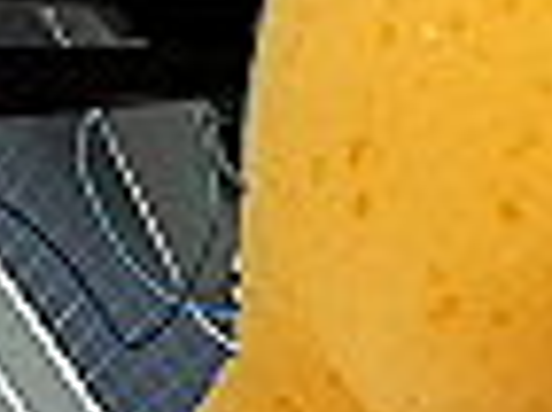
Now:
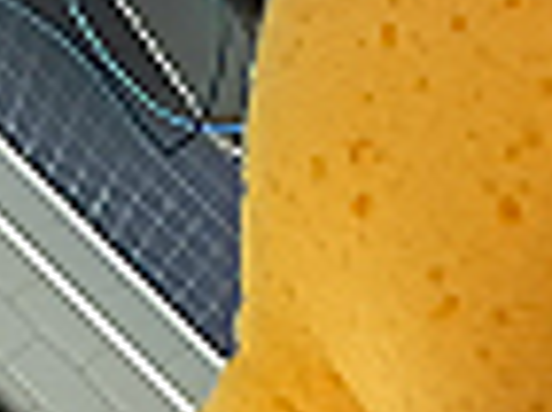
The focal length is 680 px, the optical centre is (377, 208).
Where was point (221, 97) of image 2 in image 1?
[205, 272]
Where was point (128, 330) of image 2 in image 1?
out of view
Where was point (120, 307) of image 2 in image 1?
out of view
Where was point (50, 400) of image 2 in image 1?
out of view
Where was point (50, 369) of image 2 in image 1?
out of view
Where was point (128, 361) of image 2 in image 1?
out of view
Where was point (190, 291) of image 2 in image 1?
out of view
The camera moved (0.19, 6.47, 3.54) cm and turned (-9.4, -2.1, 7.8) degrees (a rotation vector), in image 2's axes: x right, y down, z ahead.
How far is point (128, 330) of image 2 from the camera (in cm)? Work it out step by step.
Same point in image 1: out of view, so can't triangulate
Depth ≈ 103.5 cm
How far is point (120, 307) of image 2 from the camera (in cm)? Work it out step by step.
Same point in image 1: out of view, so can't triangulate
Depth ≈ 104.1 cm
